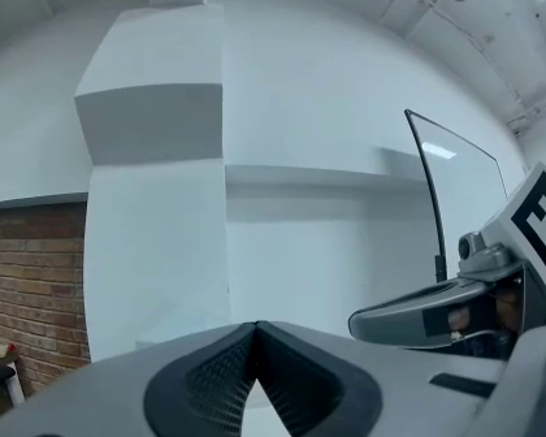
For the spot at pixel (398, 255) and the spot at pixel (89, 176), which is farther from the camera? The spot at pixel (398, 255).
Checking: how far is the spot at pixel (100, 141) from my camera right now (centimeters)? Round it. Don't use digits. Forty-two centimetres.
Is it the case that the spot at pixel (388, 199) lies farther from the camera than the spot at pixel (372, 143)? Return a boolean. True
